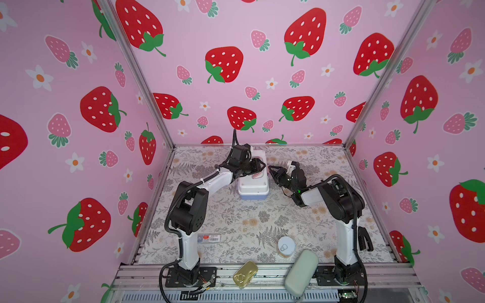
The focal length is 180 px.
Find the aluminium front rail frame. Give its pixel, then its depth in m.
(135, 282), 0.751 m
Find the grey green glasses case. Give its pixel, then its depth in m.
(300, 275), 0.730 m
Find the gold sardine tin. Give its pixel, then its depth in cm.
(245, 274), 72.2 cm
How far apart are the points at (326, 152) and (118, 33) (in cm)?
122.2
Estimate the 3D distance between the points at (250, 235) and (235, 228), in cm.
7.8
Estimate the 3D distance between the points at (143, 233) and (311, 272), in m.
0.796
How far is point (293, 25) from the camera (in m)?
0.764
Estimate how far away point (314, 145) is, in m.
1.260
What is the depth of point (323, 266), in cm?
77.5
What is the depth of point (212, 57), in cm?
86.1
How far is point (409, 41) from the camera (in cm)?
77.5
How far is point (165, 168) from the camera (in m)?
1.182
